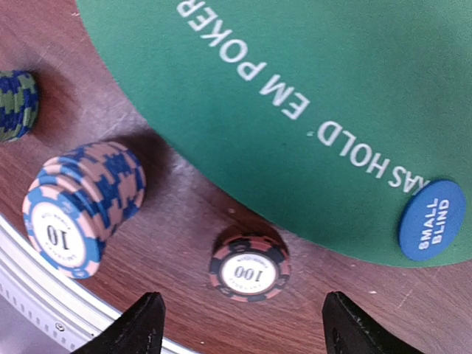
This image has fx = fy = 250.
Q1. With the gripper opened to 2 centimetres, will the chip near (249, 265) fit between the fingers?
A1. Nope.

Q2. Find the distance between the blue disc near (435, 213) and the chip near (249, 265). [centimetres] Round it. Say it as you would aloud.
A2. Ten centimetres.

